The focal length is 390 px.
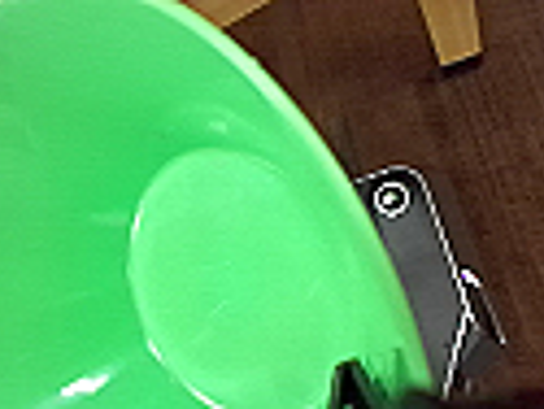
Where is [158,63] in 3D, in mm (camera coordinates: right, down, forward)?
(-40, -50, 143)

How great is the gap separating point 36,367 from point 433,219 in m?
0.515

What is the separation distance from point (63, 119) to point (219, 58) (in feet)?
0.281

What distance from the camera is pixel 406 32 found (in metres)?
0.911

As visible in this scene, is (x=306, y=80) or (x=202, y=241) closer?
(x=202, y=241)

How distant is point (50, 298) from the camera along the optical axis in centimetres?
18.4

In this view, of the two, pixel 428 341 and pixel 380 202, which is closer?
pixel 428 341

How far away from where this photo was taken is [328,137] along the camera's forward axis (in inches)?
40.07

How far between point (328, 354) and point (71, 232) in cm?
12.6

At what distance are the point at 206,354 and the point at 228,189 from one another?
7.5 cm

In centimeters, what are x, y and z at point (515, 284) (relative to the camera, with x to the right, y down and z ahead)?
(49.3, 16.4, 75.8)

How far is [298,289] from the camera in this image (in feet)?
0.519

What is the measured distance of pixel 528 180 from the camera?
753 millimetres

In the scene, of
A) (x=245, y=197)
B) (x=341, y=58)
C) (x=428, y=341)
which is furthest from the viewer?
(x=341, y=58)

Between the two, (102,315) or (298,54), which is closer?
(102,315)

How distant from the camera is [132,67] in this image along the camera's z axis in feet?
0.490

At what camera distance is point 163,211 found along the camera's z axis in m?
0.184

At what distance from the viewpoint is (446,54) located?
763mm

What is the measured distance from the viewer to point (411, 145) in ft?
2.918

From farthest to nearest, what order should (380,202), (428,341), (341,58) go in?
(341,58), (380,202), (428,341)

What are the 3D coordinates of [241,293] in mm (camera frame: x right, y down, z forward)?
(-13, 38, 169)

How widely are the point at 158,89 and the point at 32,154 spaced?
0.064 meters
